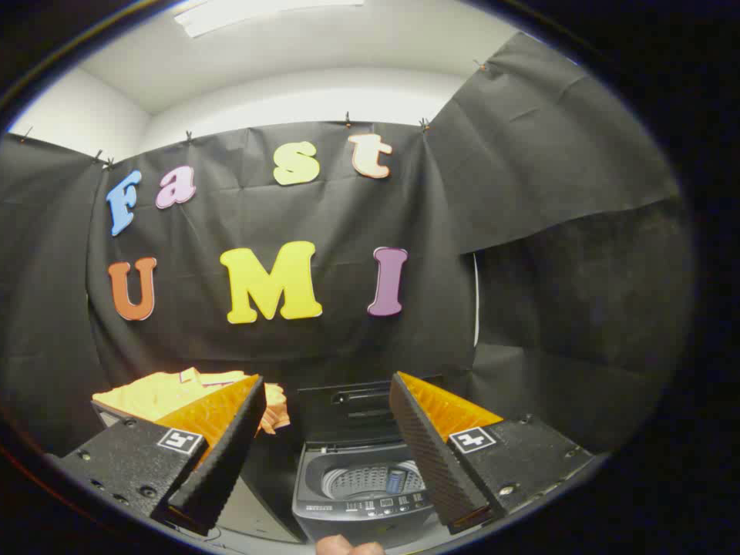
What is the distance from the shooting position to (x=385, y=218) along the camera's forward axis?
96.1 cm

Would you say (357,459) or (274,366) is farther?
(274,366)

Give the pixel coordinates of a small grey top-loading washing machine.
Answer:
(362,512)

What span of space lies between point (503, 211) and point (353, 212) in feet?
1.801

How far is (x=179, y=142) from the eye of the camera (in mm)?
787

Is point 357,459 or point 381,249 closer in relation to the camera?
point 357,459

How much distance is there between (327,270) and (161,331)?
0.786 m

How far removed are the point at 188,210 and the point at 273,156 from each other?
450mm

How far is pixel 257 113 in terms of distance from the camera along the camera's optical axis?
88.9 centimetres

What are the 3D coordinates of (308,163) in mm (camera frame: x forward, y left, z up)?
(915, 238, 549)

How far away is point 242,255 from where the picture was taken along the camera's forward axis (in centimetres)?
83.7

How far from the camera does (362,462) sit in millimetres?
472

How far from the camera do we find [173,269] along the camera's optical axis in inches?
30.51

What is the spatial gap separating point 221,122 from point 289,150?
49.4 cm

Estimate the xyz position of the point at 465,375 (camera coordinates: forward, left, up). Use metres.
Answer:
(0.924, -0.424, -0.468)

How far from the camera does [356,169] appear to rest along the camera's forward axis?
37.18 inches

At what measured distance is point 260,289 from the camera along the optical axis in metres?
0.845

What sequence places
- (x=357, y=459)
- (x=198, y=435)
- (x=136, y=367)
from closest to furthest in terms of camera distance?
(x=198, y=435) < (x=357, y=459) < (x=136, y=367)
